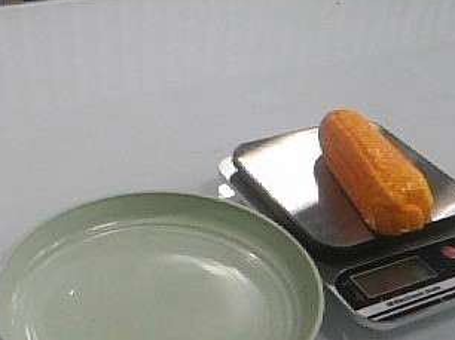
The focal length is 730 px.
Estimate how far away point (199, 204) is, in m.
0.514
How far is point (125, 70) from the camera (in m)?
0.745
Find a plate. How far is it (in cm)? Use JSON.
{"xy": [194, 276], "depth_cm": 47.9}
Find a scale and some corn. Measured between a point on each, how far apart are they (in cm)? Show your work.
Scale: at (391, 282), depth ≈ 45.8 cm
Corn: at (382, 183), depth ≈ 45.8 cm
Offset across the image ≈ 6.3 cm
Depth offset = 45.8 − 45.8 = 0.0 cm
Total distance = √(offset across the image² + depth offset²) = √(6.3² + 0.0²) = 6.3 cm
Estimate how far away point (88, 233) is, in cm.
49.6
